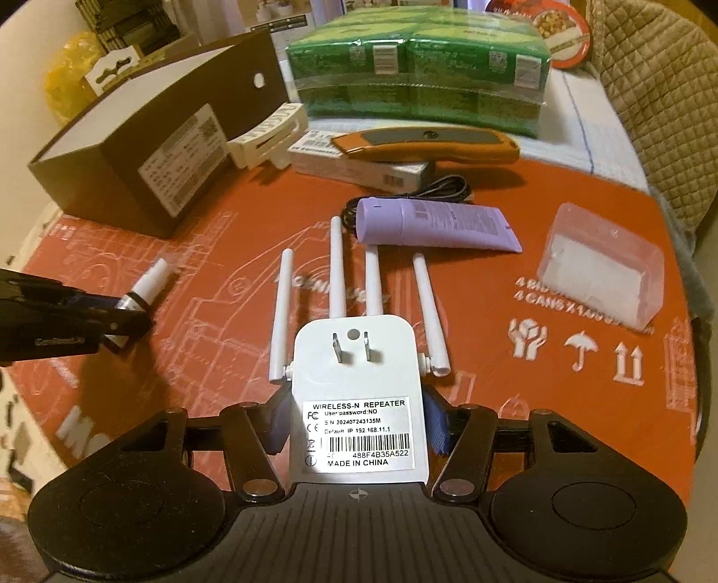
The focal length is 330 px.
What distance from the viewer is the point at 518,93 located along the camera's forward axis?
0.772 ft

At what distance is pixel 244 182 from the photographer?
0.303m

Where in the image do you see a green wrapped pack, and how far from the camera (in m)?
(418, 67), 0.252 m

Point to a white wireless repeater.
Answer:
[357, 395]

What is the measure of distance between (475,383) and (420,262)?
0.084 meters

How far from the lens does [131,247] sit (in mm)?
285

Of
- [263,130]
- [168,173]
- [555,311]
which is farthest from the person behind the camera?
[263,130]

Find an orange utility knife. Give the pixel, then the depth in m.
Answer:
(426, 144), 0.222 m

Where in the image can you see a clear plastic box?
(601, 265)

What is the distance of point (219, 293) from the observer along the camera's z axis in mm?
231

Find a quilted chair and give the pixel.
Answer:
[651, 90]

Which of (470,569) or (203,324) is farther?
(203,324)

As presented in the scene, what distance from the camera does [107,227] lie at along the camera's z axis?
12.47 inches

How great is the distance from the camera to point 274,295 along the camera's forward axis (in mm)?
222

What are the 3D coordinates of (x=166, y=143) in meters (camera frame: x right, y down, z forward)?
(-0.171, -0.148, 0.236)

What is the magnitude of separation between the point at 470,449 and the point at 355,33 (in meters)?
0.374

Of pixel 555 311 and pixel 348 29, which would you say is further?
pixel 348 29

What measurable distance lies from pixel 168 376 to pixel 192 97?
247 mm

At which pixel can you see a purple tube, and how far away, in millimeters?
[435, 224], 201 millimeters

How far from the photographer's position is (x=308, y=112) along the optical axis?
13.45 inches

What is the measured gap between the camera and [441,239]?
20.2 cm

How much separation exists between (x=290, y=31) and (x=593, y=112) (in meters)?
0.528

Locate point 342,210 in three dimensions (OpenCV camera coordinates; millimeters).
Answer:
(-12, -72, 236)
